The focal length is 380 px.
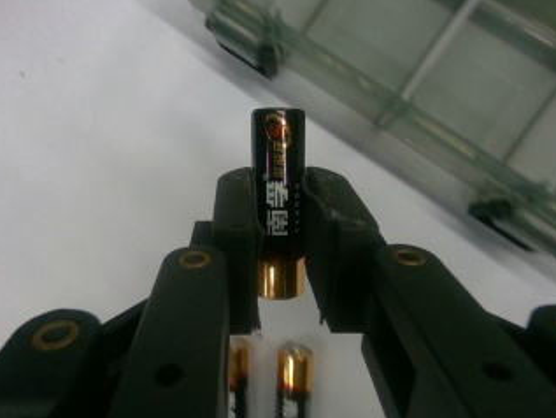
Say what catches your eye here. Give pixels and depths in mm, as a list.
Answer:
- box (493,111): 153 mm

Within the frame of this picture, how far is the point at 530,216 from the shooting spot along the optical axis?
12.2 centimetres

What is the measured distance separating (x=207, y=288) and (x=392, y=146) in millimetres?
114

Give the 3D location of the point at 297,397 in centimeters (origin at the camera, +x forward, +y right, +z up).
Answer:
(14.5, 0.7, -7.2)

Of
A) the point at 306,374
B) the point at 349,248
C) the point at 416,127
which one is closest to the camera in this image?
the point at 349,248

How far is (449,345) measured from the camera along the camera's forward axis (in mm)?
55

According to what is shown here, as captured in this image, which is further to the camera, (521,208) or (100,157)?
(100,157)

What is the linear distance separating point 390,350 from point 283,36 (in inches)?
3.77

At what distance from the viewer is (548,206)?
116 mm

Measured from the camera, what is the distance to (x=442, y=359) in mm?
52

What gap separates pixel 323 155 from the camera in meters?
0.16

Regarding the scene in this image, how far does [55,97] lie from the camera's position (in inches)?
6.39

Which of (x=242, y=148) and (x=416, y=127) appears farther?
(x=242, y=148)

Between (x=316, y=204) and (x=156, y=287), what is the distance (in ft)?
0.14

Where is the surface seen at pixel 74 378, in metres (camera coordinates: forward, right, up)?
(0.048, -0.027, -0.022)

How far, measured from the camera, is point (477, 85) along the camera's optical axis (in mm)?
153

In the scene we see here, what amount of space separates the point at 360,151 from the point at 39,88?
14.3 cm

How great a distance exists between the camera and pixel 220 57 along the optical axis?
0.16 metres
